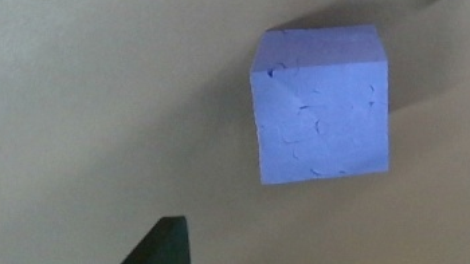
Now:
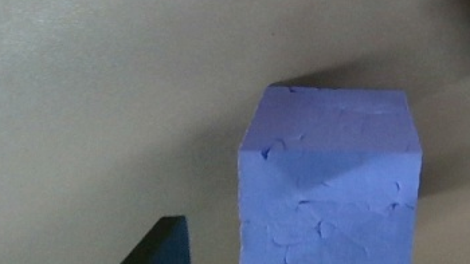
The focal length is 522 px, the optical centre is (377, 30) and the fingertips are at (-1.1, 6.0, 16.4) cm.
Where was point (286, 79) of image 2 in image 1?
[279, 25]
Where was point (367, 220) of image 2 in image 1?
[352, 117]
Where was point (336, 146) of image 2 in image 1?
[323, 63]
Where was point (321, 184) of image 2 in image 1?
[315, 92]
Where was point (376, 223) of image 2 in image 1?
[359, 118]
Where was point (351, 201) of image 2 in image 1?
[338, 104]
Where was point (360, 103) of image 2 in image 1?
[339, 35]
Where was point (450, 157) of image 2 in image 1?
[417, 75]
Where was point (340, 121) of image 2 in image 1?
[324, 48]
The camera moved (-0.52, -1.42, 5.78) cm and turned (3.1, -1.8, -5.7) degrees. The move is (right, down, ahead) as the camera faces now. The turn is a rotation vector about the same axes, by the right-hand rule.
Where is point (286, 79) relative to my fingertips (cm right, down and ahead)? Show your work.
Same point in image 1: (279, 25)
Lens distortion: small
Without the rotation = (279, 25) rotated by (-3.1, 1.8, 5.7) degrees = (295, 44)
Shift in y = 44 - 79 = -35 px
Pixels from centre = 44 - 30 = 14 px
Depth = (focal length · move down - pixels from centre · move ahead) / shift = (522 · (-1.42) - 14 · 5.78) / (-35) = (-741.24 - 80.92) / (-35) = -822.16 / (-35) = 23.5 cm
Right of the camera = (x - centre x) · depth / focal length = (286 - 377) · 23.5 / 522 = -4.1 cm
Down from the camera = (y - centre y) · depth / focal length = (79 - 30) · 23.5 / 522 = 2.2 cm
From the fingertips = (right, down, depth) - fingertips = (-4.1, 2.2, 23.5) - (-1.1, 6.0, 16.4) = (-3.0, -3.8, 7.1) cm
Between the fingers? no
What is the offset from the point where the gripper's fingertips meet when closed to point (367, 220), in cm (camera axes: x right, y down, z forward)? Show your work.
Same point in image 1: (352, 117)
Lens distortion: small
Without the rotation = (352, 117) rotated by (-3.1, 1.8, 5.7) degrees = (358, 144)
Shift in y = 144 - 220 = -76 px
Pixels from centre = 144 - 30 = 114 px
Depth = (focal length · move down - pixels from centre · move ahead) / shift = (522 · (-1.42) - 114 · 5.78) / (-76) = (-741.24 - 658.92) / (-76) = -1400.16 / (-76) = 18.4 cm
Right of the camera = (x - centre x) · depth / focal length = (367 - 377) · 18.4 / 522 = -0.4 cm
Down from the camera = (y - centre y) · depth / focal length = (220 - 30) · 18.4 / 522 = 6.7 cm
From the fingertips = (right, down, depth) - fingertips = (-0.4, 6.7, 18.4) - (-1.1, 6.0, 16.4) = (0.7, 0.7, 2.0) cm
Between the fingers? no
